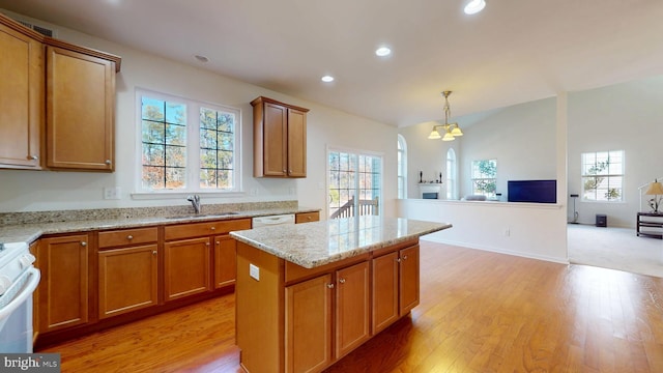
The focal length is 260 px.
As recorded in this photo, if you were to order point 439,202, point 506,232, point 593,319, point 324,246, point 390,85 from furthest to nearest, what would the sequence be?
point 439,202 > point 506,232 > point 390,85 > point 593,319 > point 324,246

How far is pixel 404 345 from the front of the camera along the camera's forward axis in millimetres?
2018

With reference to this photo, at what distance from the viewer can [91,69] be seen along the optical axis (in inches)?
91.0

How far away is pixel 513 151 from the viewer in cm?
911

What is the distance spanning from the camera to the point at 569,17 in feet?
7.29

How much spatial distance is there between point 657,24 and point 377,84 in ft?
8.80

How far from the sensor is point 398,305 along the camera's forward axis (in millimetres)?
2162

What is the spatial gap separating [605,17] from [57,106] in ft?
15.5

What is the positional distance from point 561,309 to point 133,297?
162 inches

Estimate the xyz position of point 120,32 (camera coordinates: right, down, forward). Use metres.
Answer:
(-2.02, -1.47, 2.48)

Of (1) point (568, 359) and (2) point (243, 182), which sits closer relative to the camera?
(1) point (568, 359)

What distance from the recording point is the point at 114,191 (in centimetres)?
265

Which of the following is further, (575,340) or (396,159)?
(396,159)

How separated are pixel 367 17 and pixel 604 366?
3157 millimetres

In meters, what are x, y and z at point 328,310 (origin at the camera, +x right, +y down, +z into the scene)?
(-0.02, 0.77, 1.61)

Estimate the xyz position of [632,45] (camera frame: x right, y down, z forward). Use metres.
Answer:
(3.12, -1.47, 2.68)

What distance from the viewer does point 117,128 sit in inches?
105

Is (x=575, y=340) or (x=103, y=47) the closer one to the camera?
(x=575, y=340)

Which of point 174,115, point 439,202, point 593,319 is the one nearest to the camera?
point 593,319

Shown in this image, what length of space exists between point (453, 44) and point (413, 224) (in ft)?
6.23

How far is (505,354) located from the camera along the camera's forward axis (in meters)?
1.91

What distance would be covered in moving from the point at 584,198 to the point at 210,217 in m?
10.6

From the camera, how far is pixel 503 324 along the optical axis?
7.57 ft
